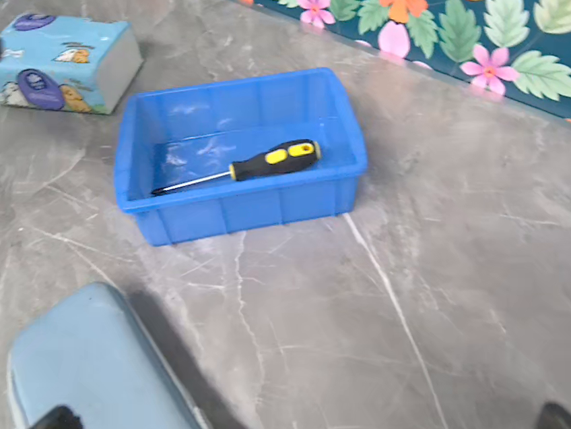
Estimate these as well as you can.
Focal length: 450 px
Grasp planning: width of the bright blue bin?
140mm.

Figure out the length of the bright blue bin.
206mm.

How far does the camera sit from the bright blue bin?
459mm.

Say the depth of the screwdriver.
410mm.

